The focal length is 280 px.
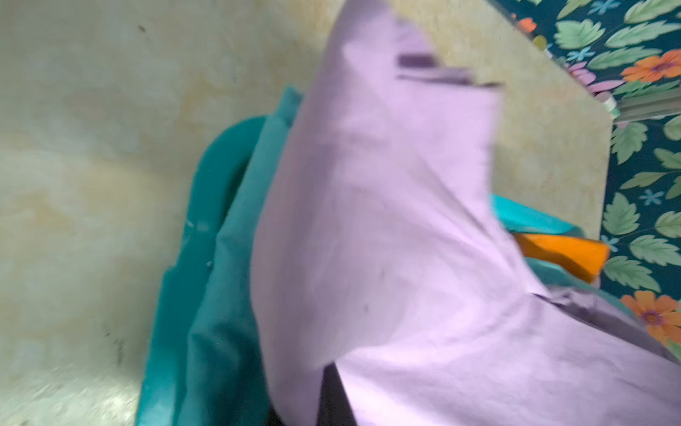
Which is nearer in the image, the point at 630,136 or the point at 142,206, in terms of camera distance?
the point at 142,206

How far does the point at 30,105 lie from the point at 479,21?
447mm

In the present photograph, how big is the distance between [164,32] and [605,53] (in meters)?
0.643

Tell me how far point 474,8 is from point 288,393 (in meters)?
0.440

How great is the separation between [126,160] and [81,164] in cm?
2.3

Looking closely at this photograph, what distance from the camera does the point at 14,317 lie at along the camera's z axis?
139 mm

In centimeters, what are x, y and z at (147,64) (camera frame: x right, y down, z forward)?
(-12.6, -9.0, 16.7)

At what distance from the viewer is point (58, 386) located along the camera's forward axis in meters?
0.152

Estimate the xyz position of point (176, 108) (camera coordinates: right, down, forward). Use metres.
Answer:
(-0.112, -0.066, 0.178)

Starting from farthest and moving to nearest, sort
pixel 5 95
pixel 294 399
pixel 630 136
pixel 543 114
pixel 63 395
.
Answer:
pixel 630 136
pixel 543 114
pixel 63 395
pixel 5 95
pixel 294 399

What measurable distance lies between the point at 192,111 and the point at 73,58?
2.63 inches

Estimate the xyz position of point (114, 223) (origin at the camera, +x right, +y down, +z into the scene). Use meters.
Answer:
(-0.142, 0.006, 0.162)

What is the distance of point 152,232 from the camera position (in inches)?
6.83

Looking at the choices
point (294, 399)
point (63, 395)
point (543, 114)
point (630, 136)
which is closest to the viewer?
point (294, 399)

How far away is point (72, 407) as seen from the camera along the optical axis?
6.13 inches

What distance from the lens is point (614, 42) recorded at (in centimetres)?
46.4

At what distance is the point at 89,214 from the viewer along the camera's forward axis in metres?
0.155

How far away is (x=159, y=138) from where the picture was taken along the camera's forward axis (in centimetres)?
17.3

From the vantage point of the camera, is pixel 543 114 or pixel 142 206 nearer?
pixel 142 206

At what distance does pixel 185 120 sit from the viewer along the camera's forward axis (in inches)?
7.12

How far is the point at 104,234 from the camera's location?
6.29 inches

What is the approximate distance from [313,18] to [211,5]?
0.271 feet
